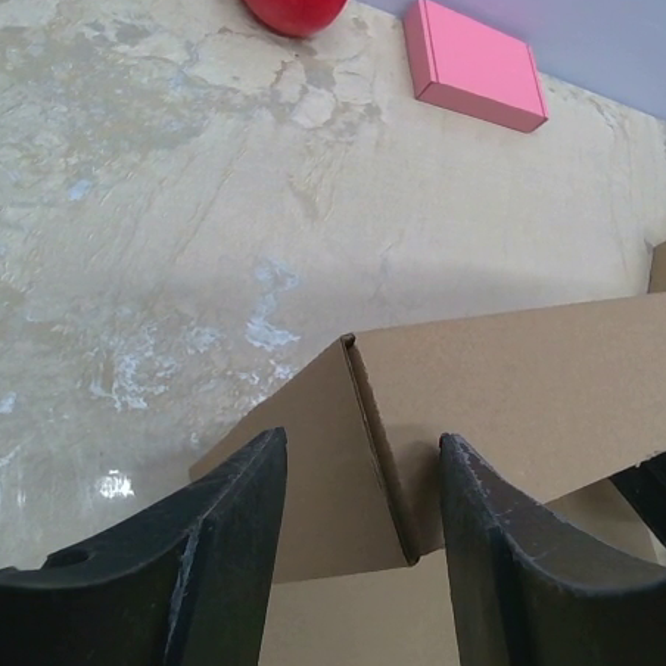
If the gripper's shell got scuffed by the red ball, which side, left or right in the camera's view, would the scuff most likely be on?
Left.
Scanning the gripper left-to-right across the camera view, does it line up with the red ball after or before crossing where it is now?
Before.
